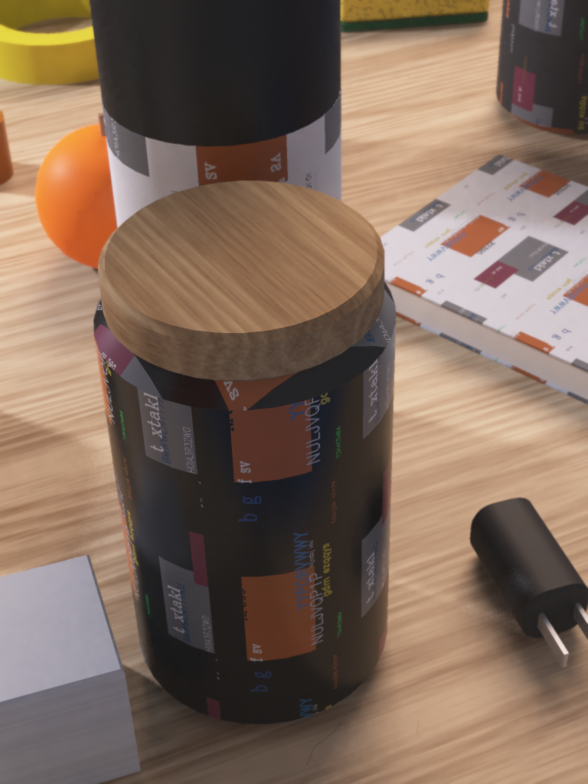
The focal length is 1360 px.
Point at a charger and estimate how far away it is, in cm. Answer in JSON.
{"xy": [530, 571], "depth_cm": 44.0}
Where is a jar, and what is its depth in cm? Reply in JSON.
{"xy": [252, 442], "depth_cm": 34.3}
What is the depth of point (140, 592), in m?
0.408
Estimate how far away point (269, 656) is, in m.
0.396
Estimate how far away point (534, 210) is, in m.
0.619
